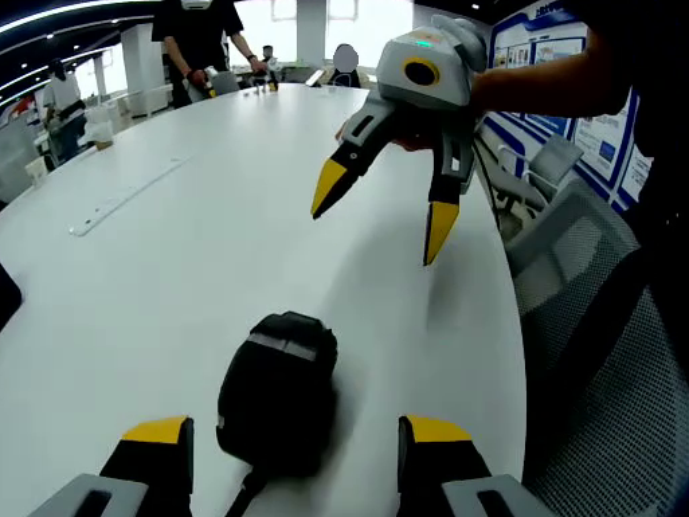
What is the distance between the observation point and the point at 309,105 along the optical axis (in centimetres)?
101.0

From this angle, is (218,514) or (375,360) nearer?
(218,514)

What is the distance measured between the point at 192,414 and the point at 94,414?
92 millimetres

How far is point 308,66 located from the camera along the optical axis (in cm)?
496.9

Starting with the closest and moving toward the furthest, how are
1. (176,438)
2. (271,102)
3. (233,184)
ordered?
1. (176,438)
2. (233,184)
3. (271,102)

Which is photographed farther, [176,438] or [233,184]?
[233,184]

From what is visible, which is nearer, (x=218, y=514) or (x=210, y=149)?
(x=218, y=514)

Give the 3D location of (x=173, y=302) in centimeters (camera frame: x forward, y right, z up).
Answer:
(23.0, -16.0, -3.9)

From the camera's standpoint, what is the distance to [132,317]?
0.208m

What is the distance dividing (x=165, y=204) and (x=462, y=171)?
0.391m

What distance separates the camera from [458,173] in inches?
8.40

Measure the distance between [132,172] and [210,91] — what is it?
1094 millimetres

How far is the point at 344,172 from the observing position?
0.722 ft

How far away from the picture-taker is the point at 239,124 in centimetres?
73.3

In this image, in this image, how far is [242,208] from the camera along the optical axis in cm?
36.3

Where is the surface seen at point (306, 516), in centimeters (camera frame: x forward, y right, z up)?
(11.9, -1.6, -15.7)

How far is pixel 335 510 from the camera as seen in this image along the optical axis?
0.411ft

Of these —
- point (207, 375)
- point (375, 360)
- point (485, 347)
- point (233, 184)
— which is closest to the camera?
point (207, 375)

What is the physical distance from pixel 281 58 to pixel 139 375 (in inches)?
261.76

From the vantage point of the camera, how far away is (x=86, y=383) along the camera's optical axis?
0.484 feet

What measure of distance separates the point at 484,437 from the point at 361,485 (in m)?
0.106

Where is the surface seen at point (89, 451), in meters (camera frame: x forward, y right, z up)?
(0.107, -0.187, -0.142)

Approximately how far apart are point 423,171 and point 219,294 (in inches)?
18.48
